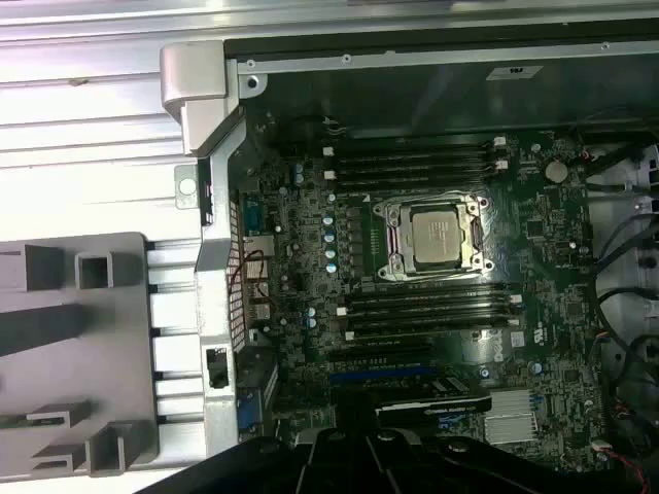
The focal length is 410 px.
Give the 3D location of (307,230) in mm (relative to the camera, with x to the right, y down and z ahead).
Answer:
(-18, -20, 359)

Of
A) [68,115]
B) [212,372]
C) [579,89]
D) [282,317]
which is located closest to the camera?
[212,372]

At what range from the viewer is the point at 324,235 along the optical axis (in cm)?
35.2

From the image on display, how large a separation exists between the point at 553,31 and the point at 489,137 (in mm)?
150

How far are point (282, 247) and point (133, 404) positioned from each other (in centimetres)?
19.5

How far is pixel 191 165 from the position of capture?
0.22m

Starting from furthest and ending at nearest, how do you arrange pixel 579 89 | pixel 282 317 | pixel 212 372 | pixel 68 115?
pixel 68 115
pixel 282 317
pixel 579 89
pixel 212 372

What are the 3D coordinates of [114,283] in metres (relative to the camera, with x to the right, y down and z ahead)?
(-0.174, 0.025, 0.331)

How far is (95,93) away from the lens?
0.38 metres

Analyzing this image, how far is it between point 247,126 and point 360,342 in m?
0.21

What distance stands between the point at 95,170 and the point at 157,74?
106 millimetres

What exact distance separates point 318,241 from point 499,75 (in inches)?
7.32

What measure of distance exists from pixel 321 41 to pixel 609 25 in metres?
0.15

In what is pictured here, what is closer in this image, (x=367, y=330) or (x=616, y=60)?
(x=616, y=60)

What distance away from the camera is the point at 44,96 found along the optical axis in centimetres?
37.7

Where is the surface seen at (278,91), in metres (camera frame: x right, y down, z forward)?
(-0.028, -0.093, 0.234)

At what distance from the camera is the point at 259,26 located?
0.38 meters

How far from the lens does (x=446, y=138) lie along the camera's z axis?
363 mm

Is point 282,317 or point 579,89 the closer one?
point 579,89

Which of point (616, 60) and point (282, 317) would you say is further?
point (282, 317)

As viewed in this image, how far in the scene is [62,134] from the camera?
14.81 inches

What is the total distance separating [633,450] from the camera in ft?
1.15

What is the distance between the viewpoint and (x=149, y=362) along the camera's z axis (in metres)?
0.36
